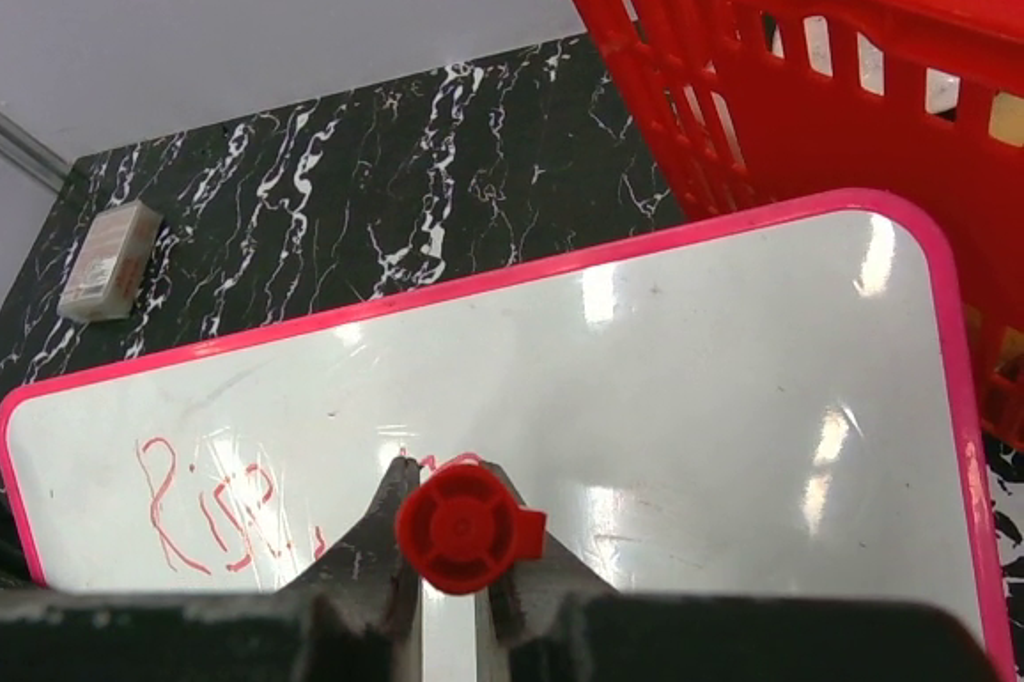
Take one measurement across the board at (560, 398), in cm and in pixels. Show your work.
Physical span: about 28.2 cm
Endpoints: (122, 361), (978, 434)
Span in pixels = sqrt((978 - 122)^2 + (434 - 361)^2) = 859 px
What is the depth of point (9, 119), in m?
0.75
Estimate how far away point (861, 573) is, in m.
0.19
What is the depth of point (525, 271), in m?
0.21
